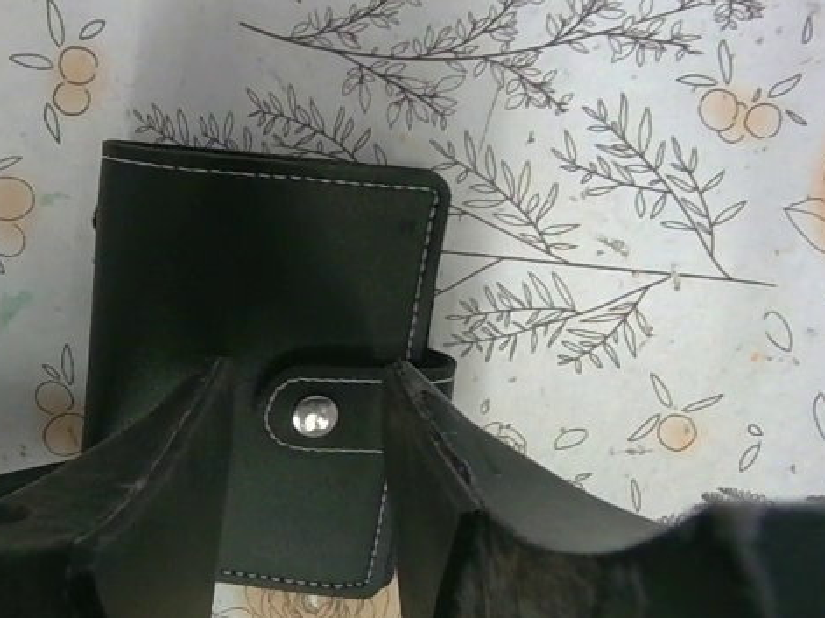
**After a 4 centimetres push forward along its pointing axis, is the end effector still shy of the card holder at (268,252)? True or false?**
False

